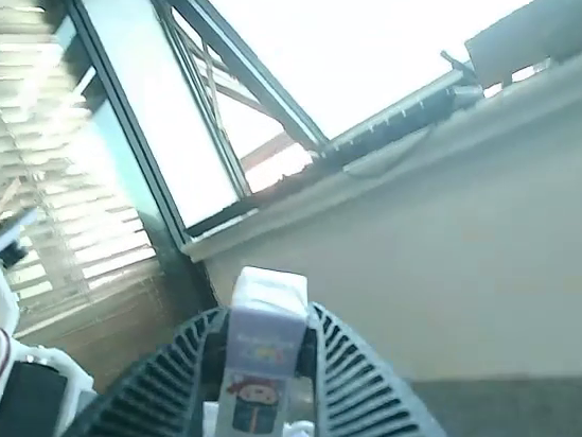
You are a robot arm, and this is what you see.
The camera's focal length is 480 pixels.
Seen from the camera, the spot at (445, 165) lies at a depth of 48.7 cm.
The straight-line distance between the spot at (206, 289) and the spot at (445, 165) is 46.8 cm.
A string stretched from the spot at (259, 155) to the spot at (183, 119) would measure 49.4 cm.
